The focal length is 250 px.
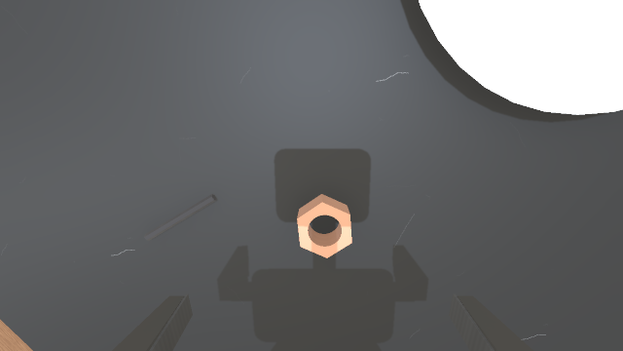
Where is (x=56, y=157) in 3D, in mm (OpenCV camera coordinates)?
(-167, -12, 161)

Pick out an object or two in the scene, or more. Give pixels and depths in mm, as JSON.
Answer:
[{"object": "nut", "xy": [329, 239], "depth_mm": 160}]

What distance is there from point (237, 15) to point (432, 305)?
23.1 centimetres

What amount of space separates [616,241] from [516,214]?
0.235 feet

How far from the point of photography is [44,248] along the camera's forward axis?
176 millimetres

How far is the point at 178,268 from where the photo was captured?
0.177 meters

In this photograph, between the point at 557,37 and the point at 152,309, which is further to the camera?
the point at 152,309

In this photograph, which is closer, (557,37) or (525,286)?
(557,37)

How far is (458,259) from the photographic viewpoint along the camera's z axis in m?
0.170

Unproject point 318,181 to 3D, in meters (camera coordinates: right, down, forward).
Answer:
(0.005, 0.004, 0.160)

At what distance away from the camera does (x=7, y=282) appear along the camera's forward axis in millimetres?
183

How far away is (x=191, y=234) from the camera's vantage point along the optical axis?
17.1 cm

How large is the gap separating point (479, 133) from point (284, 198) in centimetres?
12.8

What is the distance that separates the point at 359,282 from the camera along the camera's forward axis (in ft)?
0.578

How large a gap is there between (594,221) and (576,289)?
5.1 centimetres

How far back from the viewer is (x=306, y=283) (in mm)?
177

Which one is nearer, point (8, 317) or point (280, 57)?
point (280, 57)

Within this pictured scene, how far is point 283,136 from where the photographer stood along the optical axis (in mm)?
154
